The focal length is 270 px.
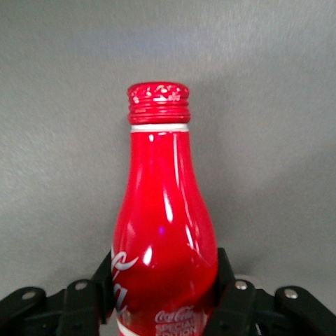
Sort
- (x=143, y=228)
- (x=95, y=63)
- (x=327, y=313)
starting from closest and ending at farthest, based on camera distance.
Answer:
(x=327, y=313) < (x=143, y=228) < (x=95, y=63)

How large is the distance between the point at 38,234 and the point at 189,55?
0.136 metres

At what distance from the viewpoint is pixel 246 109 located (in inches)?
6.00

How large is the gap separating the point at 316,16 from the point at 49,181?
178 mm

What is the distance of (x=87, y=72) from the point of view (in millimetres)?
152

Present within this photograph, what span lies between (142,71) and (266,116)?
0.247ft

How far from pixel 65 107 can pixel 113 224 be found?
2.86 inches

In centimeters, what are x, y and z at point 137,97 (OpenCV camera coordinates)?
(-1.3, -3.0, 11.5)

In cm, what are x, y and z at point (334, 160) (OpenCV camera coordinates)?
(9.9, -0.4, 15.5)

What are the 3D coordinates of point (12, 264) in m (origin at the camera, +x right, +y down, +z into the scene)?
(-0.093, 0.058, 0.166)

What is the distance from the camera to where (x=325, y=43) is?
0.147 meters

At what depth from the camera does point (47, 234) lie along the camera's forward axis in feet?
0.535

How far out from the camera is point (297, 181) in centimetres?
15.7

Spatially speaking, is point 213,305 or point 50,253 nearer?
point 213,305

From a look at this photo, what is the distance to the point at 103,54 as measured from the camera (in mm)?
150

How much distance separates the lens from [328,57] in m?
0.148

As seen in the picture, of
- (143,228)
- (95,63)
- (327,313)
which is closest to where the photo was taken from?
(327,313)

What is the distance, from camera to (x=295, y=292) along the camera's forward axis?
0.315 feet

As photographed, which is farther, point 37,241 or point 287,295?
point 37,241

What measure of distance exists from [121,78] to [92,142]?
4.0 cm

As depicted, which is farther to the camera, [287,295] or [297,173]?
[297,173]

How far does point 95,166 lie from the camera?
15.8 centimetres

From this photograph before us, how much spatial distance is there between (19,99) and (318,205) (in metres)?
0.185
